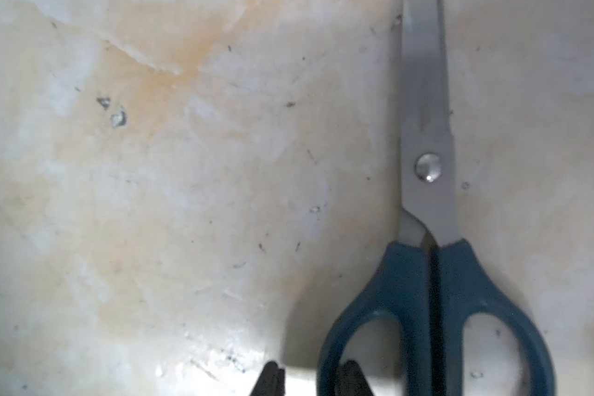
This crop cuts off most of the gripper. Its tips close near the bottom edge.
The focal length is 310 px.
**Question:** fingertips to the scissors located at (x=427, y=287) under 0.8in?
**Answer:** nope

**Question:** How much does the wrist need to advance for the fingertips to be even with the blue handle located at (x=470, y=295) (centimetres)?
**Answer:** 0.6cm

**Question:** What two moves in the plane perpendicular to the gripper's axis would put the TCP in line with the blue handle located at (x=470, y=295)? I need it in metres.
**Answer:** 0.048m to the right / 0.026m up

